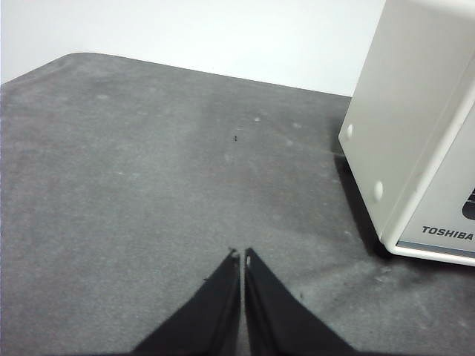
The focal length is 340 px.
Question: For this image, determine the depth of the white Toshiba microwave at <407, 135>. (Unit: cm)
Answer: 26 centimeters.

